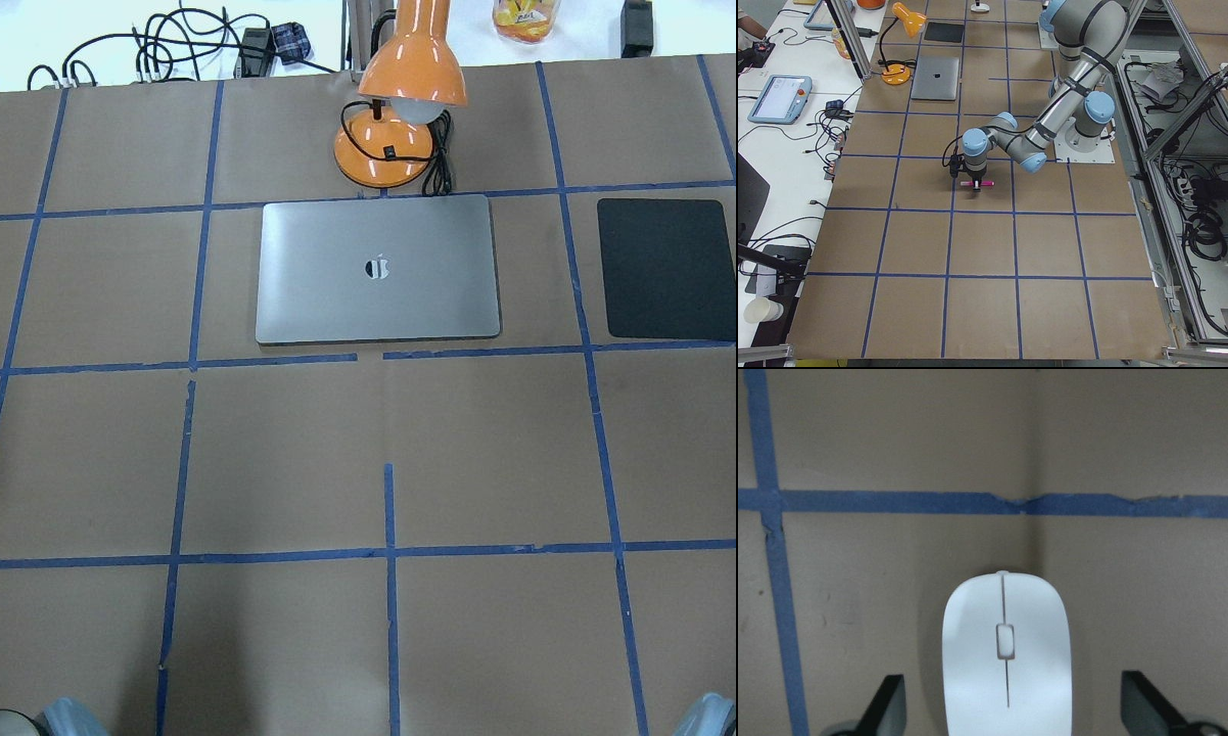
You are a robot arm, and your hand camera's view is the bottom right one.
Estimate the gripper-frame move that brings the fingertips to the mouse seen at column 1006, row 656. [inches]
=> Your fingertips get to the mouse seen at column 1006, row 656 if you move the hand 0.1 in to the left, 0.5 in up and 0.1 in back.
